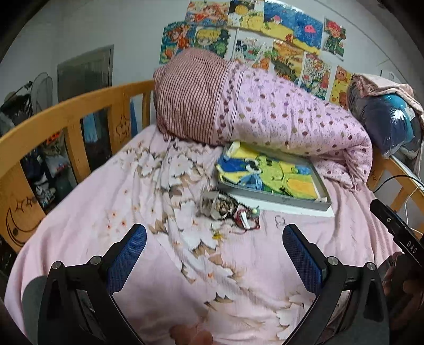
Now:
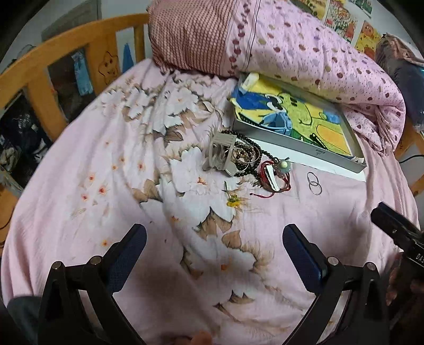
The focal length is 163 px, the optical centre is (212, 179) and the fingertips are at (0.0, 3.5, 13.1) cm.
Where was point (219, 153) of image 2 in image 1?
[208, 205]
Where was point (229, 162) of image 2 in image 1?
[214, 210]
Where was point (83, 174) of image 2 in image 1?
[107, 210]
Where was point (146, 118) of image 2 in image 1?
[156, 177]
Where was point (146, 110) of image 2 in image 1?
[155, 171]
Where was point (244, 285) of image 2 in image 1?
[225, 290]
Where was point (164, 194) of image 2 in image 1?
[169, 229]
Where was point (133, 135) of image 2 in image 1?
[146, 189]
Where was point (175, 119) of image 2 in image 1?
[176, 180]
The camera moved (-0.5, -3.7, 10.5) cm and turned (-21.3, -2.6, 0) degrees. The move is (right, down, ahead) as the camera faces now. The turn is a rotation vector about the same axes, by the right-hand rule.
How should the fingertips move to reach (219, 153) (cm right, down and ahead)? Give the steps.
Match in image 1: (208, 205)
Lens distortion: small
Without the rotation = (208, 205) rotated by (21.3, 2.6, 0) degrees = (215, 144)
Shift in y = 144 - 153 = -9 px, too small to triangulate
Depth ~ 22.4 cm
Right of the camera = (x - centre x) * depth / focal length = (219 - 212) * 22.4 / 163 = 1.0 cm
Down from the camera = (y - centre y) * depth / focal length = (153 - 179) * 22.4 / 163 = -3.6 cm
Offset = (right, down, depth) - fingertips = (1.0, -3.6, 22.4) - (0.0, 3.5, 13.1) = (1.0, -7.1, 9.3) cm
If I closed now, would that point be between the fingertips? no
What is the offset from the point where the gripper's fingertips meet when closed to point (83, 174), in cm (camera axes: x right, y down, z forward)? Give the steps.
Match in image 1: (107, 210)
Lens distortion: too large to triangulate
Depth ~ 19.2 cm
Right of the camera ~ -20.0 cm
Down from the camera ~ -0.7 cm
Offset = (right, down, depth) - fingertips = (-20.0, -0.7, 19.2) - (0.0, 3.5, 13.1) = (-20.0, -4.2, 6.1) cm
If I closed now, would that point be between the fingertips? no
